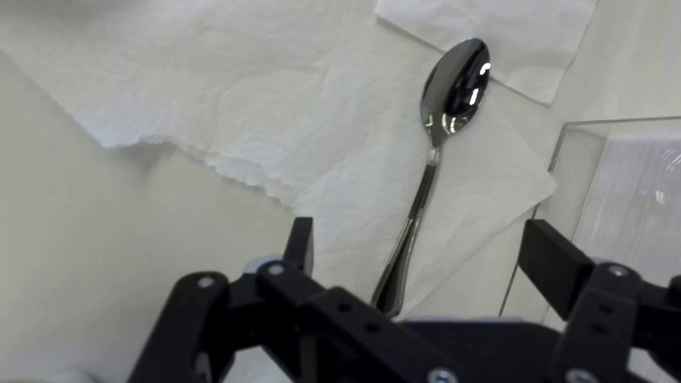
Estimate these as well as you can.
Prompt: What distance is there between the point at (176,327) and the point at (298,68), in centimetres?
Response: around 16.0 centimetres

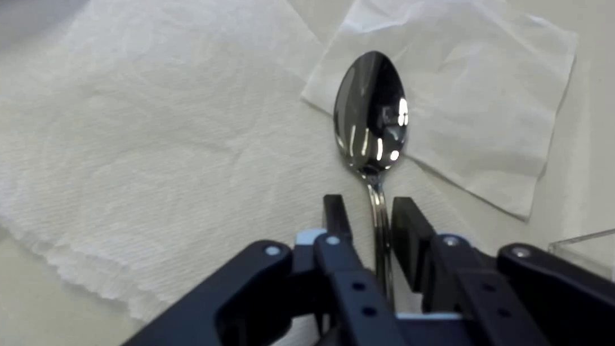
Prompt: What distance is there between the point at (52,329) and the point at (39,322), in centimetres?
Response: around 0.5 centimetres

